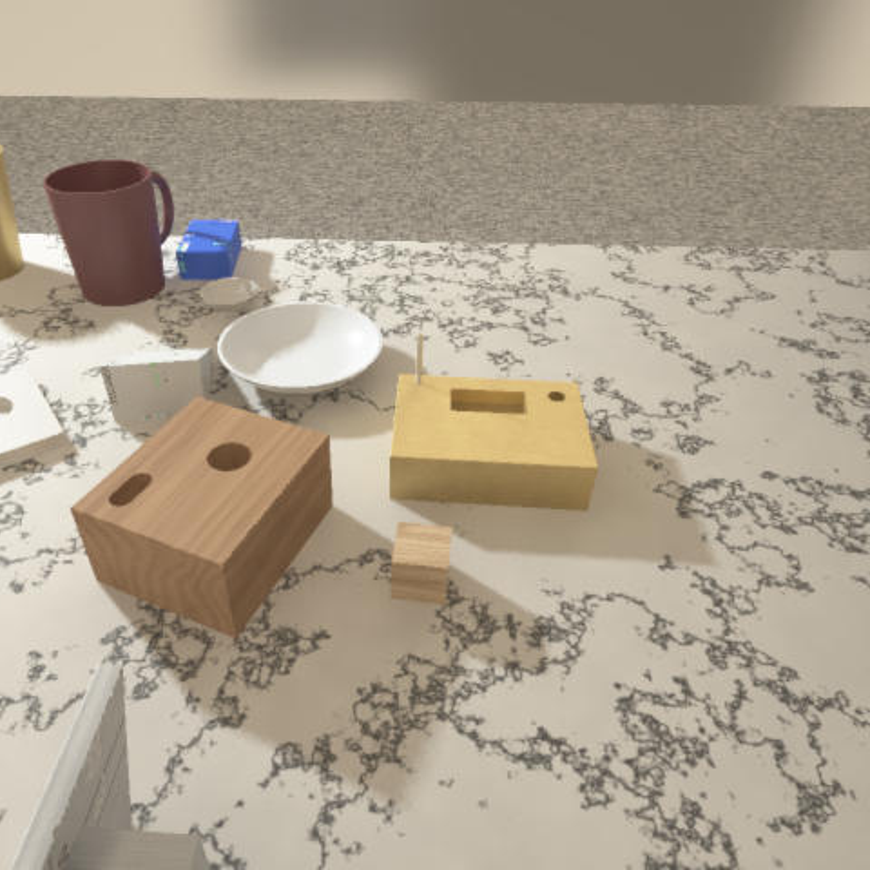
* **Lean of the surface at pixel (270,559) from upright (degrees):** 0
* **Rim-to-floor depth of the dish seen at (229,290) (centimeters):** 0.9
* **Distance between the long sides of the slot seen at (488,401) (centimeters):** 2.6
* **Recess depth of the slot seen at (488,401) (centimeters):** 1.1
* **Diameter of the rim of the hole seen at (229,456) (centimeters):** 2.5
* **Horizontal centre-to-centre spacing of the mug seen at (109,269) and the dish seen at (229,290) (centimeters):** 10.9
